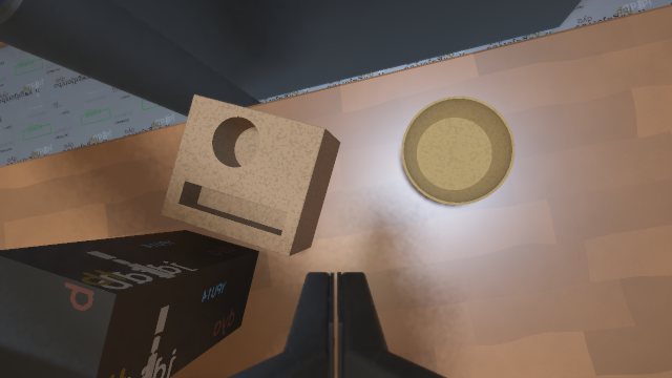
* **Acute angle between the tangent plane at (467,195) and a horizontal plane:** 63°
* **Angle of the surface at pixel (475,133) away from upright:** 90°
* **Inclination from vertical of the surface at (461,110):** 30°
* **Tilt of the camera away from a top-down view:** 11°
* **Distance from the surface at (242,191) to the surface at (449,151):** 5.5 inches
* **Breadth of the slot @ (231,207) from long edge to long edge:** 0.6 inches
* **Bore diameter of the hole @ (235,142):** 1.2 inches
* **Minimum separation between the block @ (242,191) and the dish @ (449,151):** 1.7 inches
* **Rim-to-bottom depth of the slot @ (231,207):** 0.9 inches
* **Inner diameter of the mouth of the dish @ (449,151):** 2.6 inches
